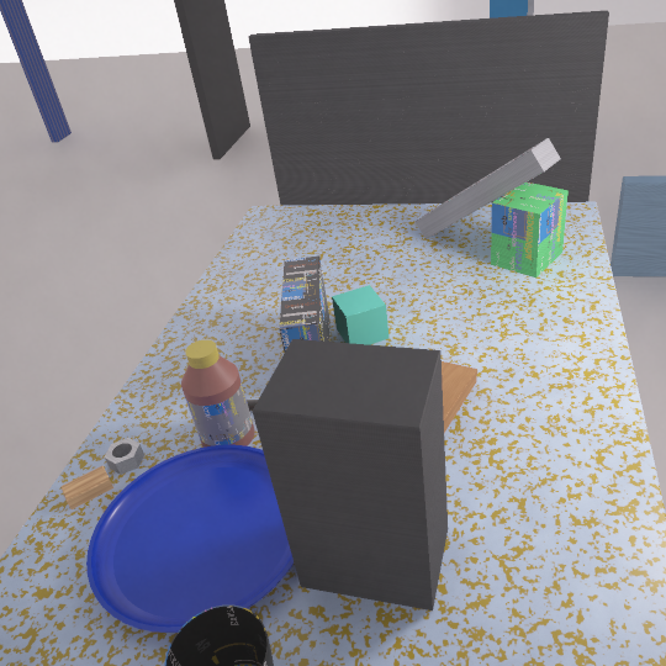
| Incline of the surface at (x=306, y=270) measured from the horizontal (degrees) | 0 |
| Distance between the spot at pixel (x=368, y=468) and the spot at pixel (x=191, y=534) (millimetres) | 251 |
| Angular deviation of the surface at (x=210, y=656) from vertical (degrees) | 7 |
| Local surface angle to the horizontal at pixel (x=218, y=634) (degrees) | 84 |
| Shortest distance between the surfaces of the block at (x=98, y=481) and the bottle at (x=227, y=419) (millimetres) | 95 |
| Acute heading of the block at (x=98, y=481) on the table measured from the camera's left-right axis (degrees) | 32 |
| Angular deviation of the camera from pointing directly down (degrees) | 54 |
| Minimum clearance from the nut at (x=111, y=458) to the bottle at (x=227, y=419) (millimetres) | 61 |
